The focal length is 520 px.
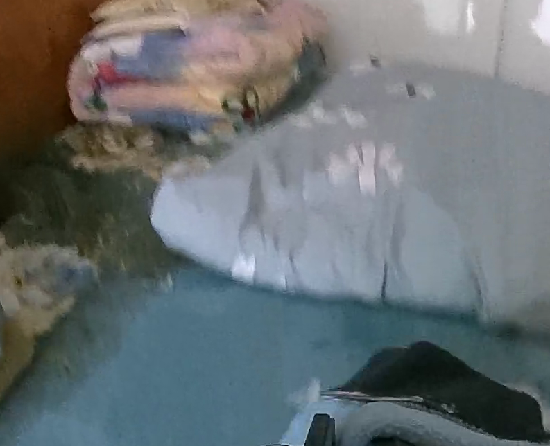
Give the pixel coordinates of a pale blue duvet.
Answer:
(523, 203)

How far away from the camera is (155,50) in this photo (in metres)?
0.950

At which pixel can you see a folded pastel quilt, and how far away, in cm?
(188, 58), 93.9 cm

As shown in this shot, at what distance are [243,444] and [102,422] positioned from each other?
0.116 m

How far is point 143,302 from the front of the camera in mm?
518

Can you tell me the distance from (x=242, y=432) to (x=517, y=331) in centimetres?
27.2

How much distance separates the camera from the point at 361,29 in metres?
1.613

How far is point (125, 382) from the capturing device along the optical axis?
416mm

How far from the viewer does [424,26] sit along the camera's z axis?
154.2 centimetres

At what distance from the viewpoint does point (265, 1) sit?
1295mm

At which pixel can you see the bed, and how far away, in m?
(209,362), 0.436 m

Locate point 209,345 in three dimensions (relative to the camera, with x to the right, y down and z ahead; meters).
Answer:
(-0.061, 0.109, 0.456)

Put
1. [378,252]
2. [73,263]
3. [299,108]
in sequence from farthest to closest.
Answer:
[299,108] > [73,263] > [378,252]

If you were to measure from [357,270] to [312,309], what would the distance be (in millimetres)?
58

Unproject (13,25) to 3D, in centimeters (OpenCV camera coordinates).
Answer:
(-51.7, -39.5, 86.7)

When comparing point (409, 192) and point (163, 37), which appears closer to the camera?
point (409, 192)

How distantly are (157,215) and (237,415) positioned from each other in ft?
0.798

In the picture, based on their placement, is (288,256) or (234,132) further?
(234,132)

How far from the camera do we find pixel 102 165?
0.864 meters

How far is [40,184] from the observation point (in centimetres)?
79.8
